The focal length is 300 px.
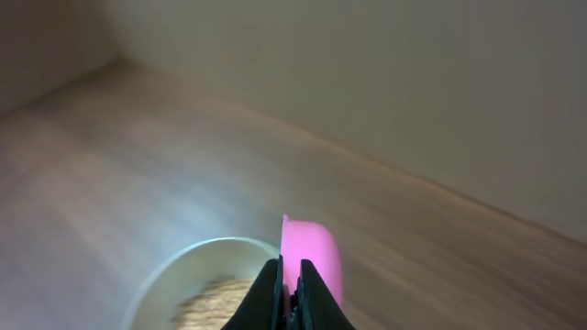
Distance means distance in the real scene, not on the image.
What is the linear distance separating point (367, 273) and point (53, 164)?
23.72 inches

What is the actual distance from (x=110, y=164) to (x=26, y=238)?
16.7 cm

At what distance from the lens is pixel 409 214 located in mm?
430

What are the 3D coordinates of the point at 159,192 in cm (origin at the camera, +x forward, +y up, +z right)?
(49.9, -4.6, -22.1)

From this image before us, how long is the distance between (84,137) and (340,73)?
21.32 inches

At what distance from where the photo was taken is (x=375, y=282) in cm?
37.1

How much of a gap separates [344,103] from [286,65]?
0.12 m

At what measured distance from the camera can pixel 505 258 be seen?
37.6cm

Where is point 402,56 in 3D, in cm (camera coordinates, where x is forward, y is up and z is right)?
(36.2, 13.2, 13.7)

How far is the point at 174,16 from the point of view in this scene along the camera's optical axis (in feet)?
1.94

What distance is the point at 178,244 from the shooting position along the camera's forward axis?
0.43 metres

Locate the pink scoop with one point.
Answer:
[315, 258]

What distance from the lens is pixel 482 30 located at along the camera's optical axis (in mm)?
294

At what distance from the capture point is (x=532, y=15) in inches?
10.42

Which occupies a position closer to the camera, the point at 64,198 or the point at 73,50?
the point at 64,198

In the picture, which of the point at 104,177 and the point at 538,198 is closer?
the point at 538,198

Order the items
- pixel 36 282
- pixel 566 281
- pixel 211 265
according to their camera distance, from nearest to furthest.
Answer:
pixel 211 265 → pixel 566 281 → pixel 36 282

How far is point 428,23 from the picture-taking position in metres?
0.32
